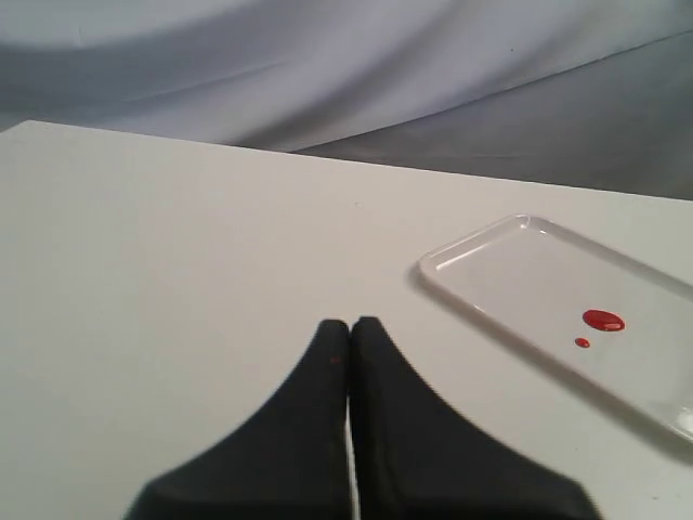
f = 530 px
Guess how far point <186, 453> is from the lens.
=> approximately 0.313 m
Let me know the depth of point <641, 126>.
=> approximately 1.135 m
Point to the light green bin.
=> The camera can't see the light green bin from here.
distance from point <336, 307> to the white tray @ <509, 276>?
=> approximately 0.170 m
